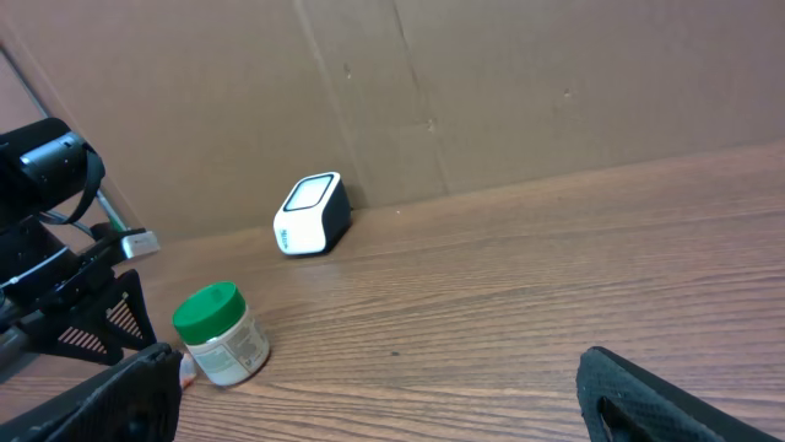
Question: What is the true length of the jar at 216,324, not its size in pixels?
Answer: It's 9.8 cm long.

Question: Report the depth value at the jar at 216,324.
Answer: Depth: 36.7 cm.

